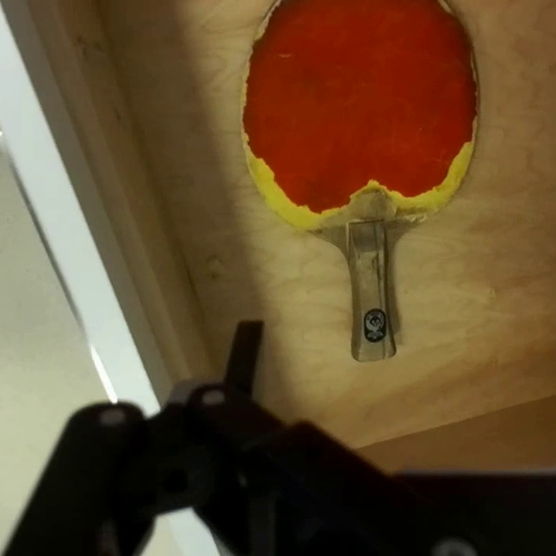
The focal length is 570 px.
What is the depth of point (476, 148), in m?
0.381
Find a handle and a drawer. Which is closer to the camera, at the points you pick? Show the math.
Handle: at (364, 232), depth ≈ 38.0 cm
Drawer: at (461, 404), depth ≈ 44.8 cm
Comparison: 38.0 < 44.8
Closer: handle
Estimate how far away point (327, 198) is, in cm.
36.3
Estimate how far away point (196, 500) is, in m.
0.116
